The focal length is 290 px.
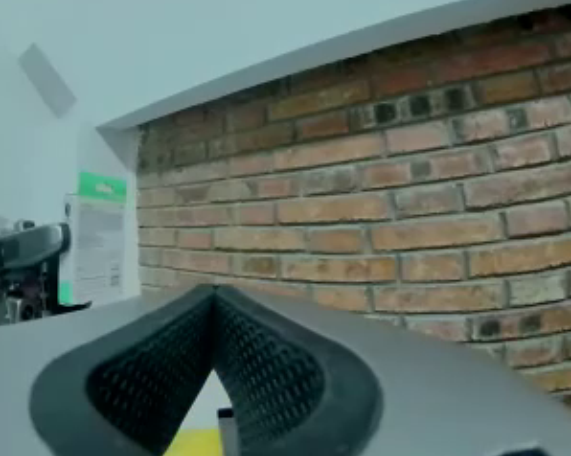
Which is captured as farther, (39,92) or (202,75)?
(39,92)

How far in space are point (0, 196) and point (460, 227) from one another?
110.8 centimetres

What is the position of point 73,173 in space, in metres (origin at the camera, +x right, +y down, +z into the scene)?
(-0.597, -0.129, 0.673)

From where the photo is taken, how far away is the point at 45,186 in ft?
2.28

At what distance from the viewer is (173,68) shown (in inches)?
22.05

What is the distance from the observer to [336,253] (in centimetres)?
61.1

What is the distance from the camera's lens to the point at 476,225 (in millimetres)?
506

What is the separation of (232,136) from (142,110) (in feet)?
0.82

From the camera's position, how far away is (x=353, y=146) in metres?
0.58

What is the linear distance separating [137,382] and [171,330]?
0.060 ft

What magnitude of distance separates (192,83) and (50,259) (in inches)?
18.69

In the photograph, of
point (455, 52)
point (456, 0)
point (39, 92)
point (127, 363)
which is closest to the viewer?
point (127, 363)

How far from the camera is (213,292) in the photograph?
0.361 ft

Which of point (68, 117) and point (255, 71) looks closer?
point (255, 71)

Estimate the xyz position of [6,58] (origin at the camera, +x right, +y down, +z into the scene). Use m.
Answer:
(-0.840, -0.472, 0.513)

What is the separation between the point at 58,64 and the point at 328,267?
914 millimetres

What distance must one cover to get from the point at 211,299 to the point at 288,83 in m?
0.62

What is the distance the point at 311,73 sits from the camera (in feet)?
1.94

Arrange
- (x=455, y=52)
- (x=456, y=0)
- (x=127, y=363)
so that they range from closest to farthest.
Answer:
(x=127, y=363) < (x=456, y=0) < (x=455, y=52)

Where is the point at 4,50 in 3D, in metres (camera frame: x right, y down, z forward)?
(-0.848, -0.496, 0.502)

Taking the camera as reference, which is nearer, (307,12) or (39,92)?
(307,12)

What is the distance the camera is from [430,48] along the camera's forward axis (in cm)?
49.0

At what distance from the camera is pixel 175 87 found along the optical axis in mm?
562
